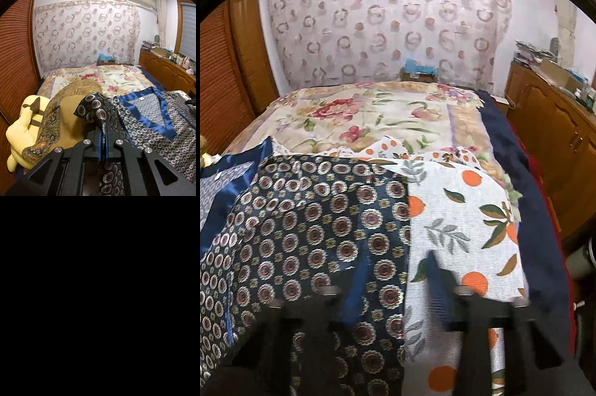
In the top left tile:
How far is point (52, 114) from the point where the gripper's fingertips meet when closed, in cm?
14.1

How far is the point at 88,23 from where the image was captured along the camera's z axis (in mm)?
1380

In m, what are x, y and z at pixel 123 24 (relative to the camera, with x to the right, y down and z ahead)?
(0.492, -1.530, 1.433)

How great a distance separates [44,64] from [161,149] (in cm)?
218.5

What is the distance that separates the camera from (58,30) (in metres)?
1.331

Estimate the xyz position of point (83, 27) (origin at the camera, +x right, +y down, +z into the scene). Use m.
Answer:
(-0.303, -1.360, 1.405)

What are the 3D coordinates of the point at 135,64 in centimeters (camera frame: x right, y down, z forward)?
(89.1, -84.1, 206.3)

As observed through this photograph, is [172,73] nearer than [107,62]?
Yes

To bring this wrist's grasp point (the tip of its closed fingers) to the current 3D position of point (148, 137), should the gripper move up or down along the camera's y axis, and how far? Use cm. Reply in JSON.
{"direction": "down", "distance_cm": 6.1}

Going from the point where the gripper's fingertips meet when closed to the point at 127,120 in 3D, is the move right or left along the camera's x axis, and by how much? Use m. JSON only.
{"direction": "right", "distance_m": 0.071}

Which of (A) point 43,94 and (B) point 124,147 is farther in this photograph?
(A) point 43,94

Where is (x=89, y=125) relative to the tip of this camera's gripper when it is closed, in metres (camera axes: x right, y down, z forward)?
(-0.023, 0.007, 0.027)

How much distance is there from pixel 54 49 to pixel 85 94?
6.013ft

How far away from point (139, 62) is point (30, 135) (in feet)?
7.876

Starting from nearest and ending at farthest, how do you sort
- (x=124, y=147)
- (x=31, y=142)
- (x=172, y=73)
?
(x=124, y=147)
(x=31, y=142)
(x=172, y=73)

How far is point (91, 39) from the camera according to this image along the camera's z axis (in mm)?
1597

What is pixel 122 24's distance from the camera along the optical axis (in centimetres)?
144.4

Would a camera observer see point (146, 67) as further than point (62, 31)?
Yes

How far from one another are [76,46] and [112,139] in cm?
192.7

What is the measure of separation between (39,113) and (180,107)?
0.637 metres

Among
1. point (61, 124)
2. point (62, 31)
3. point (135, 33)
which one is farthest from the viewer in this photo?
point (135, 33)

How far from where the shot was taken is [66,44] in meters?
1.556

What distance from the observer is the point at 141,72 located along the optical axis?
1.179 m

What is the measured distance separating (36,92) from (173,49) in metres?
2.392

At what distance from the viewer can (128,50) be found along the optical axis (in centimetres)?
181.4

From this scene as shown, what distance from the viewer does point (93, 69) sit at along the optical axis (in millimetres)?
1206

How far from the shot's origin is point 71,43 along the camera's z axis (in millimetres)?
1575
